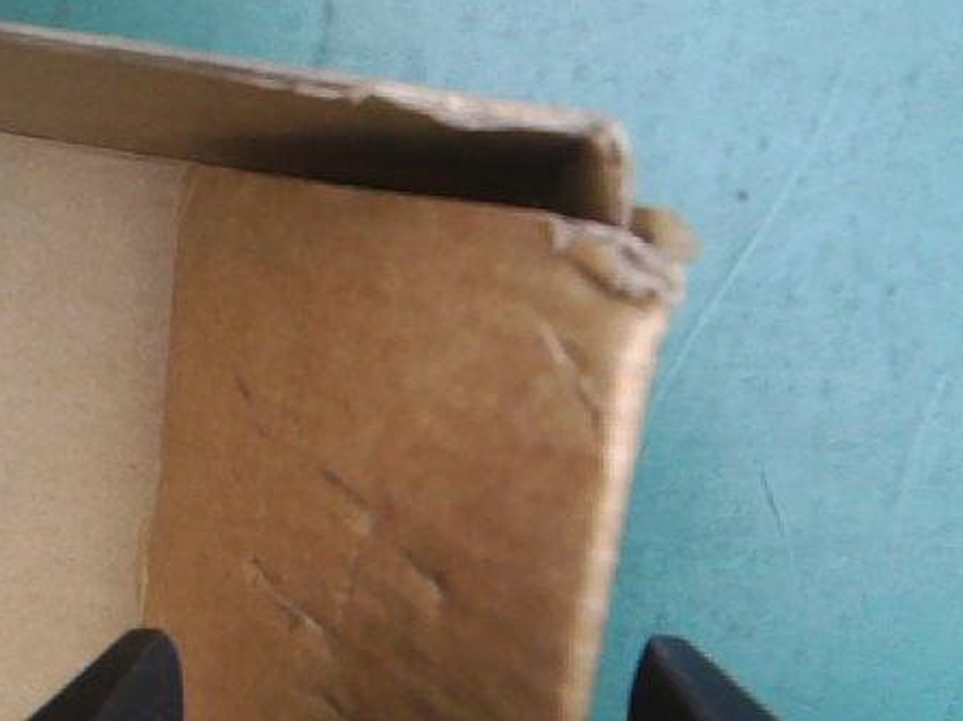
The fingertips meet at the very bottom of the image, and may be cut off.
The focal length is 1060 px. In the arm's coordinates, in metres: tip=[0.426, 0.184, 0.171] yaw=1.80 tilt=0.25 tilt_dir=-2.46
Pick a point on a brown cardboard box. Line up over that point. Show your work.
Brown cardboard box: pixel (3, 248)
Going straight down, the gripper lands at: (443, 550)
Gap right in the picture ≈ -0.079 m
Gap up in the picture ≈ 0.053 m
Picture right, in the arm's axes = (cos(yaw), sin(yaw)) = (cos(1.80), sin(1.80)) = (-0.227, 0.974)
Picture up, in the arm's axes = (-sin(yaw), cos(yaw)) = (-0.974, -0.227)
Move = gap right · picture right + gap up · picture up = -0.079 · (-0.227, 0.974) + 0.053 · (-0.974, -0.227) = (-0.034, -0.089) m
New position = tip + move = (0.426, 0.184) + (-0.034, -0.089) = (0.392, 0.095) m
Distance to move = √((-0.034)² + (-0.089)²) = 0.095 m
Lined up already (within 0.02 m)? 0.095 ≥ 0.02, so no
